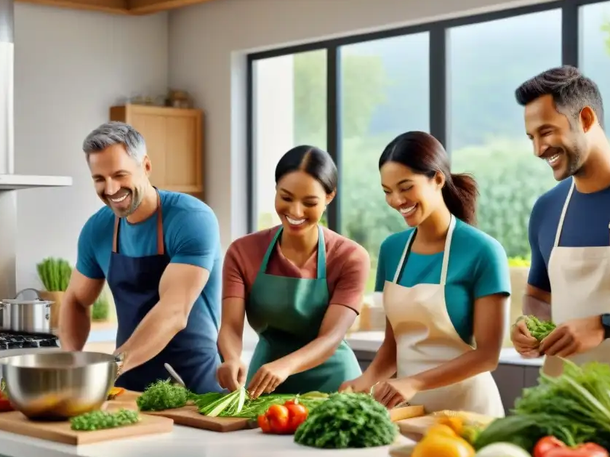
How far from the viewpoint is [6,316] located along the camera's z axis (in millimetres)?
5401

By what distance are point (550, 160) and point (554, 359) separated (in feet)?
2.05

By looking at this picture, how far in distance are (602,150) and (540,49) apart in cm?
242

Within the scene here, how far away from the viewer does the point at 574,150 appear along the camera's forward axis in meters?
2.74

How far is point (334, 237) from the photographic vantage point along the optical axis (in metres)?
3.19

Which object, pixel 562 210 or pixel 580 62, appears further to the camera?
pixel 580 62

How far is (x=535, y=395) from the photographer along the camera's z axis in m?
2.01

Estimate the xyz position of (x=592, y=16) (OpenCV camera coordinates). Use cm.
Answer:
(135, -100, 490)

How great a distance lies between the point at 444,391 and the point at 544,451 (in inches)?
41.3

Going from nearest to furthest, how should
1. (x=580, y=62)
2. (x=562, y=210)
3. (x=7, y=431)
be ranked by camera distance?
1. (x=7, y=431)
2. (x=562, y=210)
3. (x=580, y=62)

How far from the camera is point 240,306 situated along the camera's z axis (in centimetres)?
316

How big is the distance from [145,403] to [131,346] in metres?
0.53

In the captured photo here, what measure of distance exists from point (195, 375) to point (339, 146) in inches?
111

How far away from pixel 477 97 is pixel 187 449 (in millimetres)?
3549

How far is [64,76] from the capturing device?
21.0 ft

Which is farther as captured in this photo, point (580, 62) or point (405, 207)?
point (580, 62)

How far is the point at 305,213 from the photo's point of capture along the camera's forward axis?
301 centimetres

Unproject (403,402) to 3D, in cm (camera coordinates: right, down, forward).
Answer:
(25, 45, 268)

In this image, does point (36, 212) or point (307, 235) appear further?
point (36, 212)

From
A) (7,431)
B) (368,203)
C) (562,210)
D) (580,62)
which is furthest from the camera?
(368,203)

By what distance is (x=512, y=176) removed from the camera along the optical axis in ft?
17.5

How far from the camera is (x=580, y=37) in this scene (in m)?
4.92

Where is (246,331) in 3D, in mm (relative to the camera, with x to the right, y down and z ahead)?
(-365, 647, 6466)
